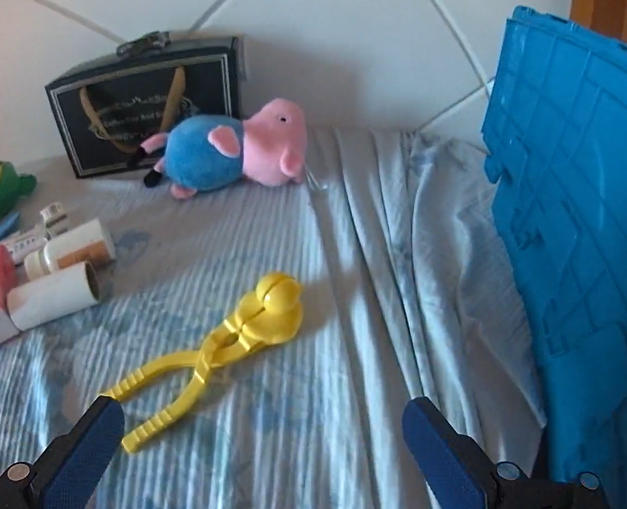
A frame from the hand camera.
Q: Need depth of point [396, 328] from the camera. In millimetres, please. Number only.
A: 288
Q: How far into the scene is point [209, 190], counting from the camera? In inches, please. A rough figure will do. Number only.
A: 16
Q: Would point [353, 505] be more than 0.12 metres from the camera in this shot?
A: yes
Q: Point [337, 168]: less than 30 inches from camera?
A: yes
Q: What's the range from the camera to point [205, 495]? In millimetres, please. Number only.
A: 184
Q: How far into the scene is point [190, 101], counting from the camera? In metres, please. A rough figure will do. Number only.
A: 0.40
